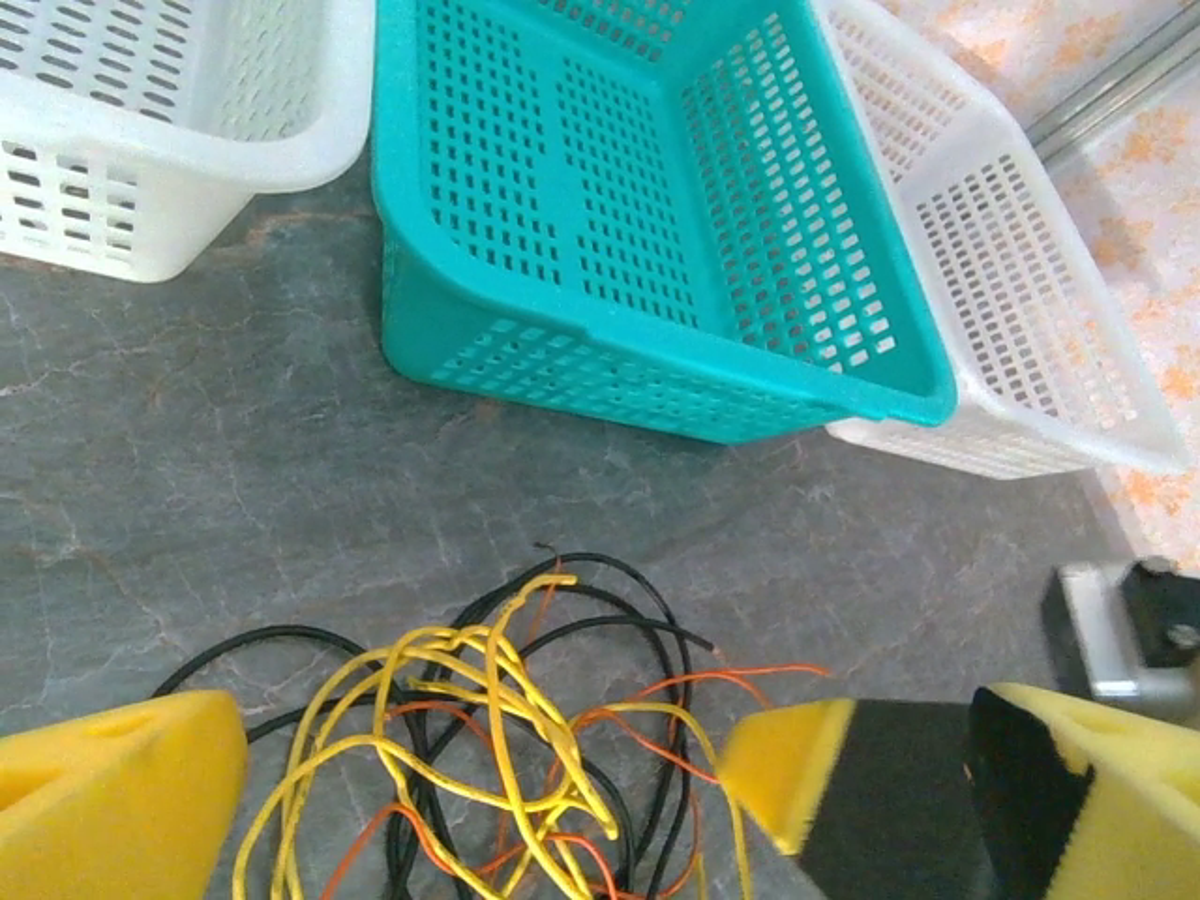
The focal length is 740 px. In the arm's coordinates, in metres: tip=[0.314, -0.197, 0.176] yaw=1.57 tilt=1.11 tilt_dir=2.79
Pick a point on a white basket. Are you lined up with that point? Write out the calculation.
White basket: at (147, 89)
Spot straight below the gripper: (284, 820)
Gap right in the picture ≈ -0.106 m
Gap up in the picture ≈ 0.249 m
Picture right, in the arm's axes = (cos(yaw), sin(yaw)) = (cos(1.57), sin(1.57)) = (0.001, 1.000)
Picture up, in the arm's axes = (-sin(yaw), cos(yaw)) = (-1.000, 0.001)
Move = gap right × picture right + gap up × picture up = -0.106 × (0.001, 1.000) + 0.249 × (-1.000, 0.001) = (-0.249, -0.106) m
New position = tip + move = (0.314, -0.197) + (-0.249, -0.106) = (0.065, -0.303) m
Length of the move = √((-0.249)² + (-0.106)²) = 0.271 m
Lined up (within 0.02 m)? 0.271 ≥ 0.02, so no
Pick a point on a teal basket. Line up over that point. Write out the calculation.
Teal basket: at (644, 233)
Spot straight below the gripper: (284, 820)
Gap right in the picture ≈ 0.134 m
Gap up in the picture ≈ 0.311 m
Picture right, in the arm's axes = (cos(yaw), sin(yaw)) = (cos(1.57), sin(1.57)) = (0.001, 1.000)
Picture up, in the arm's axes = (-sin(yaw), cos(yaw)) = (-1.000, 0.001)
Move = gap right × picture right + gap up × picture up = 0.134 × (0.001, 1.000) + 0.311 × (-1.000, 0.001) = (-0.311, 0.134) m
New position = tip + move = (0.314, -0.197) + (-0.311, 0.134) = (0.003, -0.063) m
Length of the move = √((-0.311)² + 0.134²) = 0.339 m
Already lined up (within 0.02 m)? 0.339 ≥ 0.02, so no
